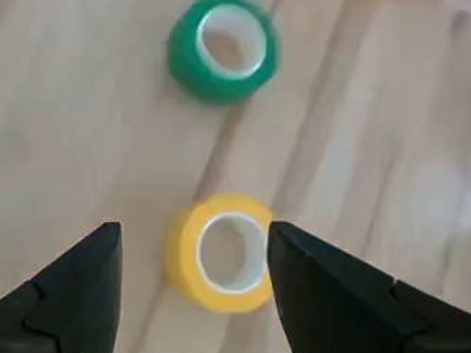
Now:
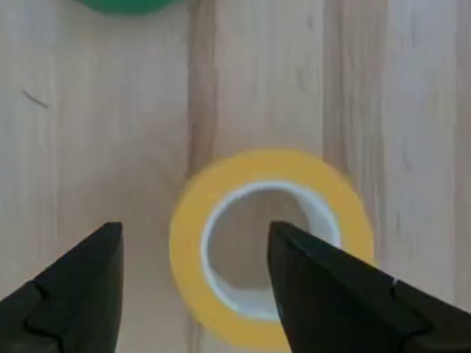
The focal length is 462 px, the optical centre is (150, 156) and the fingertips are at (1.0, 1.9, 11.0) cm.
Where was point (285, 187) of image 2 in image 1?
[245, 217]
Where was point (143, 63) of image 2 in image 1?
[191, 131]
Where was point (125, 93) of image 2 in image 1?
[177, 142]
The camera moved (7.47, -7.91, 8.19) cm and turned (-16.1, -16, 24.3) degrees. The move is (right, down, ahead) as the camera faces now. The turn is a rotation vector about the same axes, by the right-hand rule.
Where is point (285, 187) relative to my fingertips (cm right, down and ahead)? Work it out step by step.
In image 1: (245, 217)
Lens distortion: small
With the camera's turn undone = (245, 217) rotated by (16.1, 16, -24.3) degrees = (382, 9)
Shift in y = 9 − 187 = -178 px
Pixels from centre = 9 − 156 = -147 px
Depth = (focal length × move down − pixels from centre × move ahead) ÷ shift = (462 × (-7.91) − (-147) × 8.19) ÷ (-178) = (-3654.42 − (-1203.93)) ÷ (-178) = -2450.49 ÷ (-178) = 13.8 cm
Right of the camera = (x − centre x) × depth ÷ focal length = (285 − 150) × 13.8 ÷ 462 = 4.0 cm
Down from the camera = (y − centre y) × depth ÷ focal length = (187 − 156) × 13.8 ÷ 462 = 0.9 cm
From the fingertips = (right, down, depth) − fingertips = (4.0, 0.9, 13.8) − (1.0, 1.9, 11.0) = (3.0, -1.0, 2.8) cm
If I closed now, would that point be between the fingertips? no
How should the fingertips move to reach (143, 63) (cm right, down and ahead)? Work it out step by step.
In image 1: (191, 131)
Lens distortion: small
With the camera's turn undone = (191, 131) rotated by (16.1, 16, -24.3) degrees = (286, -54)
Shift in x = 286 − 143 = 143 px
Pixels from centre = 286 − 150 = 136 px
Depth = (focal length × move right − pixels from centre × move ahead) ÷ shift = (462 × 7.47 − 136 × 8.19) ÷ 143 = (3451.14 − 1113.84) ÷ 143 = 2337.3 ÷ 143 = 16.3 cm
Right of the camera = (x − centre x) × depth ÷ focal length = (143 − 150) × 16.3 ÷ 462 = -0.2 cm
Down from the camera = (y − centre y) × depth ÷ focal length = (63 − 156) × 16.3 ÷ 462 = -3.3 cm
From the fingertips = (right, down, depth) − fingertips = (-0.2, -3.3, 16.3) − (1.0, 1.9, 11.0) = (-1.2, -5.2, 5.3) cm
If I closed now, would that point be between the fingertips? no
